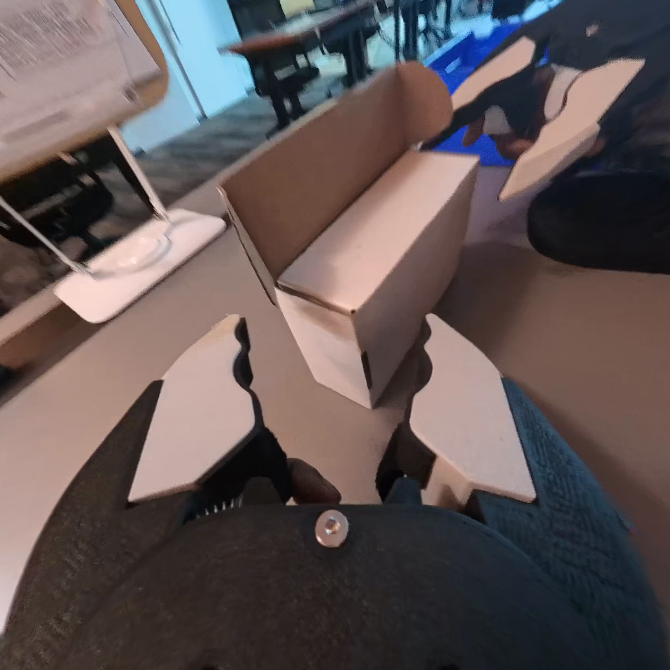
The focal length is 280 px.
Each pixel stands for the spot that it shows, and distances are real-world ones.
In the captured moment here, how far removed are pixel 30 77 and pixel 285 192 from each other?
34.8cm

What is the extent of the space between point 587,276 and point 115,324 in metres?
0.483

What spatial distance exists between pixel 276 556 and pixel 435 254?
0.183m

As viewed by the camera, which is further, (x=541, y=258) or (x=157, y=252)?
(x=157, y=252)

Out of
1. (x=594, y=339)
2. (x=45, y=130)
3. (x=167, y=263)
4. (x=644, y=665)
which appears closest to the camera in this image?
(x=644, y=665)

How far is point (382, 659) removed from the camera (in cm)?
3.7

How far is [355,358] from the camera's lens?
0.156 m

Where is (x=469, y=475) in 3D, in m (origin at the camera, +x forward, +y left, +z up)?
(0.061, -0.029, -0.031)

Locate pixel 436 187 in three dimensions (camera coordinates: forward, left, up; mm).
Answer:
(171, -62, 90)

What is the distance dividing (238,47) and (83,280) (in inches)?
94.07

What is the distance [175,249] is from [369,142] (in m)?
0.347

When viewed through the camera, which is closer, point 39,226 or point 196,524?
point 196,524

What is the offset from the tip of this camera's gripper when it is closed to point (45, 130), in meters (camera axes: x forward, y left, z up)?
(0.136, 0.287, 0.194)

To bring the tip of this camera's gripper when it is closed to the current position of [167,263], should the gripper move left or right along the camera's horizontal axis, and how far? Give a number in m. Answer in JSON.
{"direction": "left", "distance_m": 0.231}

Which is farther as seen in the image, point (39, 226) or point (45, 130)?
point (39, 226)

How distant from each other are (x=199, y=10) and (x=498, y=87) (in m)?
5.717

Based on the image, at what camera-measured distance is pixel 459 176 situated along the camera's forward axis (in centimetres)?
17.5

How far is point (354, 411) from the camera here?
0.206 meters

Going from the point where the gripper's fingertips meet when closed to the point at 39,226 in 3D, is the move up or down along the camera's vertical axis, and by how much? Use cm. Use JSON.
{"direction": "up", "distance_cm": 52.3}

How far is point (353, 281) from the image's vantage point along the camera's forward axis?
0.136m

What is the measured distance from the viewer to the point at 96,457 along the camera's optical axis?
0.065 meters

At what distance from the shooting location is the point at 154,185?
2.867m

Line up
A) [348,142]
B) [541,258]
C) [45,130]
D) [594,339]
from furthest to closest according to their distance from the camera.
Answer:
[45,130] > [541,258] > [594,339] > [348,142]

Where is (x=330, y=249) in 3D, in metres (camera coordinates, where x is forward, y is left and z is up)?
(0.154, 0.002, 0.047)

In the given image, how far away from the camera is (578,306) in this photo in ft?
0.722

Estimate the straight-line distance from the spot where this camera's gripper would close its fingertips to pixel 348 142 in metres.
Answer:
0.100

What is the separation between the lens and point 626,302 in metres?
0.213
